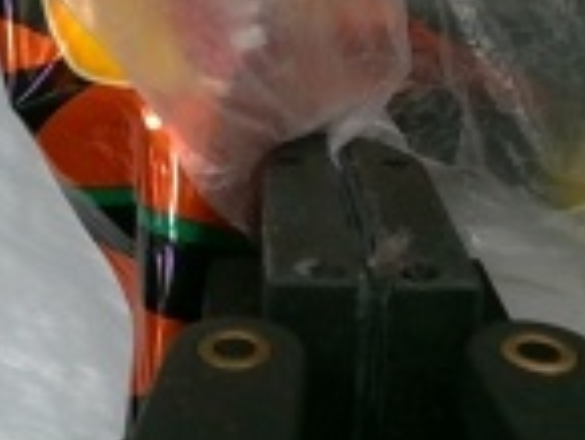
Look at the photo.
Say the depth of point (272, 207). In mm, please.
90

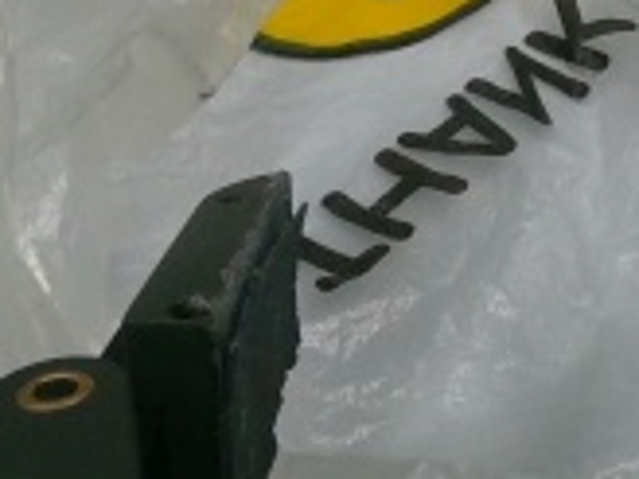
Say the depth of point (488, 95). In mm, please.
228

